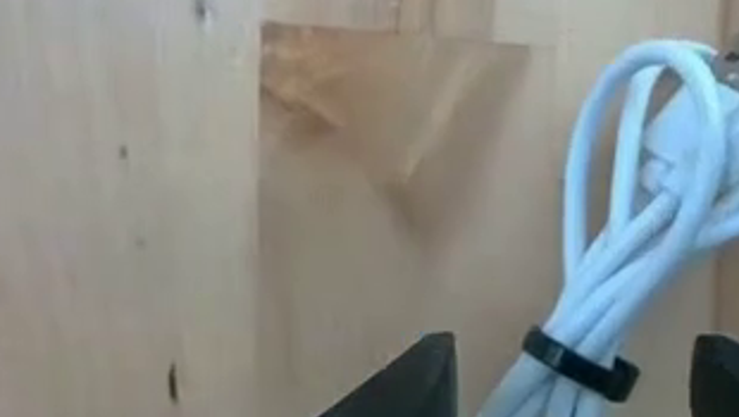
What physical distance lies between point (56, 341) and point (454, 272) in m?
0.054

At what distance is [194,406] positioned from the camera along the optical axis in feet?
0.365

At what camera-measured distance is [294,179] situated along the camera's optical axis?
0.111 meters

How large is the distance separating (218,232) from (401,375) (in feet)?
0.115

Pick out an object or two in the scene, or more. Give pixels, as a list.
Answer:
- white coiled cable (632, 251)

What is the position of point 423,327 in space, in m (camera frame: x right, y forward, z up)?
(0.008, 0.117, -0.018)

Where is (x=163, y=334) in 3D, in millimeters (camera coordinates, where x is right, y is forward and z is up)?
(-27, 110, -17)

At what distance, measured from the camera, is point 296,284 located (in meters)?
0.113

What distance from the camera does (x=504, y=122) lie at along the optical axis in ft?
0.384

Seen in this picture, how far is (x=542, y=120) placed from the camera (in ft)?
0.389

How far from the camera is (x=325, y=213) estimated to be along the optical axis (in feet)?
0.370

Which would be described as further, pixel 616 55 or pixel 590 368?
pixel 616 55

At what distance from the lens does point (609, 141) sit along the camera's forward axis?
0.119 meters

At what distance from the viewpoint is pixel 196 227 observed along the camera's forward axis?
0.109 metres

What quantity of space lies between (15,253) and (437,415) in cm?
5.7

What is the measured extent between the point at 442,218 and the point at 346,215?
0.57 inches

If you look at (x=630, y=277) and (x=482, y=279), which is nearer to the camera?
(x=630, y=277)
